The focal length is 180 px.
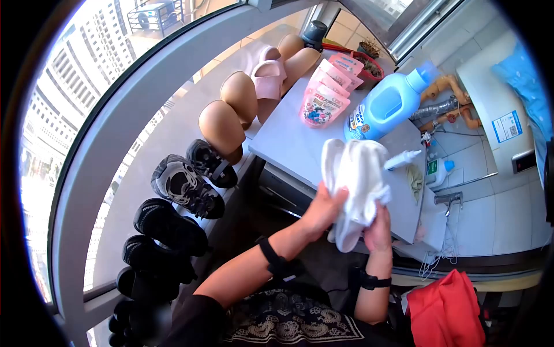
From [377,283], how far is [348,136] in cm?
43.3

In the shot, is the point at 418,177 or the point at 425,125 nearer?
the point at 418,177

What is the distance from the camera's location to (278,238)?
0.976ft

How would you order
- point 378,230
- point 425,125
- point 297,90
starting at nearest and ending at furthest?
point 378,230, point 297,90, point 425,125

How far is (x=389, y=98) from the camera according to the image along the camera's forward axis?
1.187ft

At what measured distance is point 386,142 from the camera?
98.4cm

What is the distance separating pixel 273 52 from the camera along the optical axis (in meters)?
0.505

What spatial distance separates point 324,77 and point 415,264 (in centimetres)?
112.6

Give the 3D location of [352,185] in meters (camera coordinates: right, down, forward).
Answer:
(0.125, 0.007, 0.322)

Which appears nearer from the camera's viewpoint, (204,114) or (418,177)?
(204,114)

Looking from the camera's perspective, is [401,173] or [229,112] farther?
[401,173]

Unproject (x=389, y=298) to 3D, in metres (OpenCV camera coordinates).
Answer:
(0.242, 0.276, 0.297)

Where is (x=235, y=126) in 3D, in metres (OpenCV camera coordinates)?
(-0.140, -0.150, 0.449)

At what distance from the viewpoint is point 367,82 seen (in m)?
0.573

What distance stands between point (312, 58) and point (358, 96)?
244 millimetres

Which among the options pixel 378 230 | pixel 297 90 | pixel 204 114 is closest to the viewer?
pixel 378 230

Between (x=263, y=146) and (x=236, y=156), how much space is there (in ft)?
0.494

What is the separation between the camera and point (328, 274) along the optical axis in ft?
4.196

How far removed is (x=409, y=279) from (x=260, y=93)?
1.365 m

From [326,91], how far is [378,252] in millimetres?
403

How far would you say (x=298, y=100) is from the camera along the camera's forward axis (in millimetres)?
547

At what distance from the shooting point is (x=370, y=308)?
28.2 cm

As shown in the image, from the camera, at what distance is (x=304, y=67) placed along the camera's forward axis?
1.828 feet
